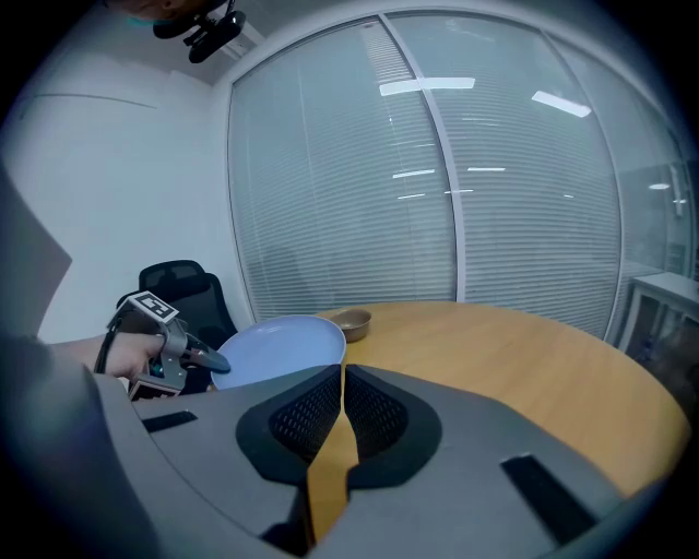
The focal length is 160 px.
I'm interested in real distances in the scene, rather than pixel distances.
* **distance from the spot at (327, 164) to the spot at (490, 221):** 66.6 cm.
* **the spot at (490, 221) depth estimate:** 45.3 cm.
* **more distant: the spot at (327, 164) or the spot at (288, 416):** The spot at (327, 164).
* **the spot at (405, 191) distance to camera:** 54.2 cm.
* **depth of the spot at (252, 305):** 90.6 cm.
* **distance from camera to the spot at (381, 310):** 52.2 cm.
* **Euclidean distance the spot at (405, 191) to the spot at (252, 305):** 98.5 cm.
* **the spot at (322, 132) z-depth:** 56.2 cm.
